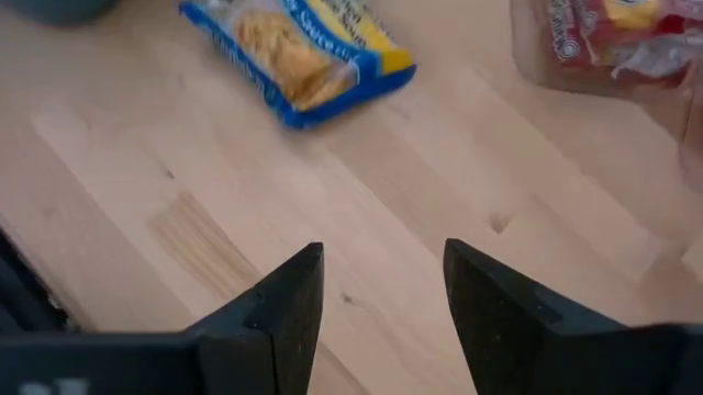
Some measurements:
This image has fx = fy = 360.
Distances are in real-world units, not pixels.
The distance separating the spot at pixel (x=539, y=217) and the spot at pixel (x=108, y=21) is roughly 36 centimetres.
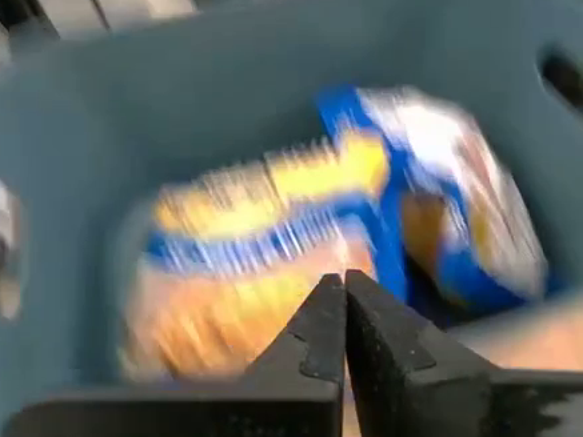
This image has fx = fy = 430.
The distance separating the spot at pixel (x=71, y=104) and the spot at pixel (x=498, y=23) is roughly 23 centimetres.
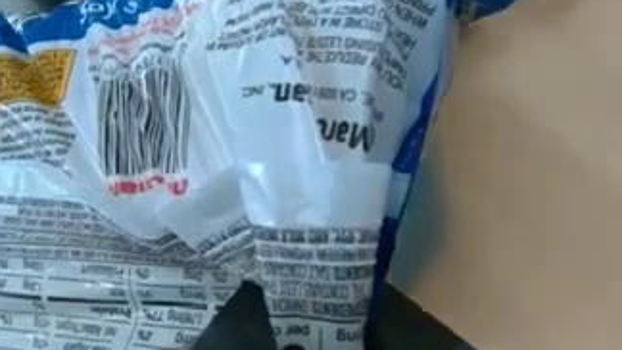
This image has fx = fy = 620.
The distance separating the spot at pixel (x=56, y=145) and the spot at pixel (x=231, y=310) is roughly 6 centimetres.
